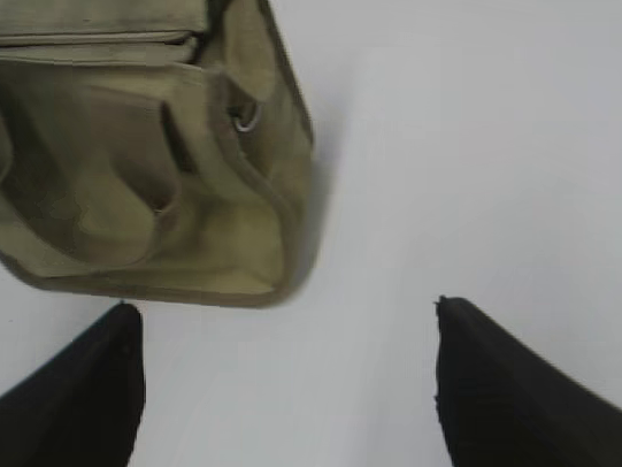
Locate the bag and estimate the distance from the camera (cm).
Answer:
(133, 146), 31.2 cm

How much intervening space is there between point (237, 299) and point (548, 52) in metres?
0.334

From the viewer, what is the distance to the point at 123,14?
1.044 ft

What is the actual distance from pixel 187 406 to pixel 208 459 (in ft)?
0.130

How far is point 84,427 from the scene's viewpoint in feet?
0.289

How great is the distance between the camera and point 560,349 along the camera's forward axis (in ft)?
1.206

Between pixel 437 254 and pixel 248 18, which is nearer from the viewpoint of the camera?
pixel 248 18

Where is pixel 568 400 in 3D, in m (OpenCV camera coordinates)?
(0.037, 0.024, 0.082)

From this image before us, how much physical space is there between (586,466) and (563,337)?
33.4cm

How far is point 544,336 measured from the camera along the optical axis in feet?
1.225

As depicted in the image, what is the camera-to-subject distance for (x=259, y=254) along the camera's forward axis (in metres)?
0.393

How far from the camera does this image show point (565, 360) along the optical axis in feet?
1.195

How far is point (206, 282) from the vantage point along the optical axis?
42.3 cm

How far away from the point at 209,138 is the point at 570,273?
25.9 cm

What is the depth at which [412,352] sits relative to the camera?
38.5cm

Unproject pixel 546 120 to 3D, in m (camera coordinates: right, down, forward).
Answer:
(0.186, -0.090, 0.454)

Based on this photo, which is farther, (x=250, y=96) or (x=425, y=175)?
(x=425, y=175)

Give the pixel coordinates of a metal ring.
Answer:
[245, 116]

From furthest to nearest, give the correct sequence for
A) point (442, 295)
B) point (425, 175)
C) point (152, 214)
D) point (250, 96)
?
1. point (425, 175)
2. point (442, 295)
3. point (152, 214)
4. point (250, 96)
